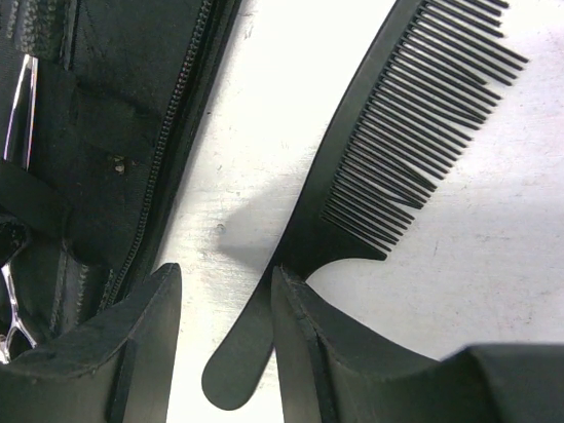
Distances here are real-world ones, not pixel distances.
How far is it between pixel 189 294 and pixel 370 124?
0.092m

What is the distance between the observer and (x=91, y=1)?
0.483ft

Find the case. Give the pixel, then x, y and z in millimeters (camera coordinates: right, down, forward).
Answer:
(110, 76), at (-60, -47, 151)

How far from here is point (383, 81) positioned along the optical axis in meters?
0.129

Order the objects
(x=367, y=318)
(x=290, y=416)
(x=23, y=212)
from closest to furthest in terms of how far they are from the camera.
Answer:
(x=290, y=416) < (x=367, y=318) < (x=23, y=212)

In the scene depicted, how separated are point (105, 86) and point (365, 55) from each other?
8.9 centimetres

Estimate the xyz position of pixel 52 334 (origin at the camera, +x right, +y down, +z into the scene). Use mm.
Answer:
(-101, 54, 185)

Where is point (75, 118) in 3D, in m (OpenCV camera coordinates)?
(-0.077, -0.035, 0.159)

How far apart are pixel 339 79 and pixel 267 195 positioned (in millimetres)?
43

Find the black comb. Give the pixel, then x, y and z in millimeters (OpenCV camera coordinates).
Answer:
(398, 127), at (33, -24, 131)

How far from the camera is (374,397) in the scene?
0.049 metres

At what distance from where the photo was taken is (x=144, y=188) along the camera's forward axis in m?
0.157

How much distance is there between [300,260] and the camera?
0.496 feet

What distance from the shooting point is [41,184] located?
0.556ft

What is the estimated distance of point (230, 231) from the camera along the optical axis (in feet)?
0.517

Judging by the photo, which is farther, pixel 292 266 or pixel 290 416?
pixel 292 266

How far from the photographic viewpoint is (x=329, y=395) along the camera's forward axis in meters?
0.065

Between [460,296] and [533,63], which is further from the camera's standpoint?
[460,296]

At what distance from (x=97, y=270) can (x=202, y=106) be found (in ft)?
0.257
